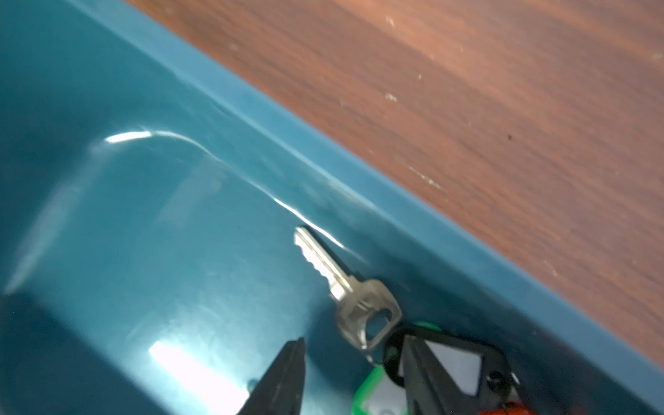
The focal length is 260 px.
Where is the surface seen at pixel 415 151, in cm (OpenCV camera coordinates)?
(4.0, -2.5, 11.9)

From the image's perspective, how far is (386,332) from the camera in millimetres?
104

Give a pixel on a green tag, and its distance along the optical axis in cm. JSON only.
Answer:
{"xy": [377, 403], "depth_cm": 9.9}

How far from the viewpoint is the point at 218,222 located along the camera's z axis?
0.115m

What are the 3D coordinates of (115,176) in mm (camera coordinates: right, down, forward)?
(-95, -13, 116)

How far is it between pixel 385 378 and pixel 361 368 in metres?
0.011

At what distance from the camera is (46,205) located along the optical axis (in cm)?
11.4

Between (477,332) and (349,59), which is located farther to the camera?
(349,59)

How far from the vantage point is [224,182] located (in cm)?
11.6

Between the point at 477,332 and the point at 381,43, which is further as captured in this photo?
the point at 381,43

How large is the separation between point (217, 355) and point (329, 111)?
0.114 m

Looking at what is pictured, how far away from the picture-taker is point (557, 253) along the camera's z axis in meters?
0.110

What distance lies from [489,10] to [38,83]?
186 mm

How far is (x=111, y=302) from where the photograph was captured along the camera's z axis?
0.375 ft

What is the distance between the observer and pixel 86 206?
0.380ft

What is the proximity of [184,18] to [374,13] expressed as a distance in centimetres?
9.7

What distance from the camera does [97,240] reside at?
11.6 cm
